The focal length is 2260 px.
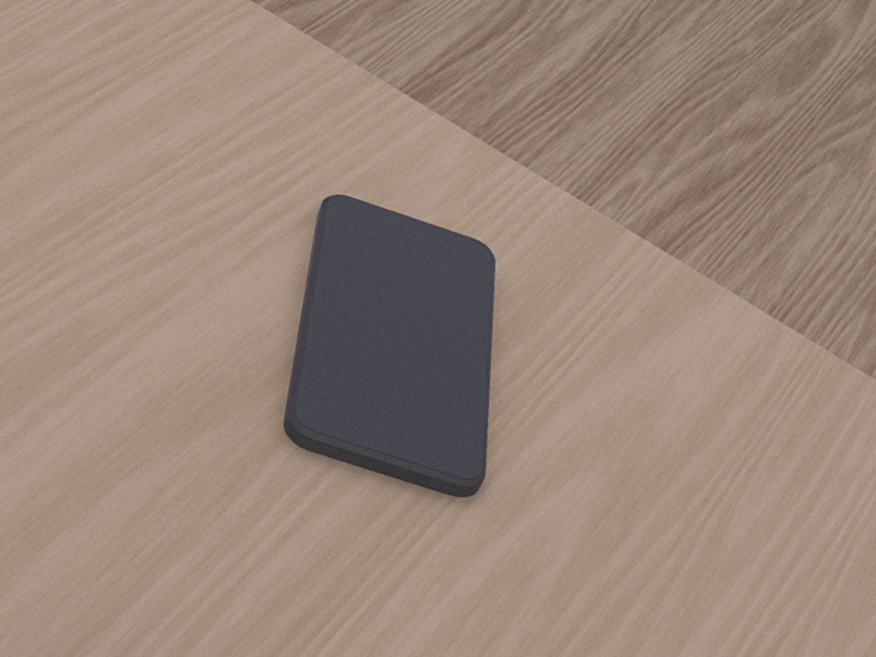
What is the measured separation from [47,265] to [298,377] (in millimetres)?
93

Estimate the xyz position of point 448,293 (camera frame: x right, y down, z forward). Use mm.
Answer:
(4, -13, 814)

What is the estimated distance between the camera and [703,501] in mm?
788

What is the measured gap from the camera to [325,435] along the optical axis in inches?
28.68

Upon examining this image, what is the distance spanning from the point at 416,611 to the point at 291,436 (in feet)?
0.249

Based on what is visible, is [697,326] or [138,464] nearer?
[138,464]

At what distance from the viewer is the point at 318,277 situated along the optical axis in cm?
79.3

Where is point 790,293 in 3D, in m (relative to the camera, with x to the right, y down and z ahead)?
(0.412, -0.041, 2.646)

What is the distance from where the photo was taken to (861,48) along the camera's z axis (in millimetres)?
3232

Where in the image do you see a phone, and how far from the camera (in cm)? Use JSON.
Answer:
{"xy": [394, 348], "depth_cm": 77.7}

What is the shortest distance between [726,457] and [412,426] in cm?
13.0

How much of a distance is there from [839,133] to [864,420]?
86.27 inches

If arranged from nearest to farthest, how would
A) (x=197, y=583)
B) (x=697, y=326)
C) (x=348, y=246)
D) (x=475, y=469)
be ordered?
(x=197, y=583) < (x=475, y=469) < (x=348, y=246) < (x=697, y=326)

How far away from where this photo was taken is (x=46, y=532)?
26.05 inches

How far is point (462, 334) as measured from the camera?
0.798 meters

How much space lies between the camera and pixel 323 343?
765 mm

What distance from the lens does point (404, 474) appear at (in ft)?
2.409
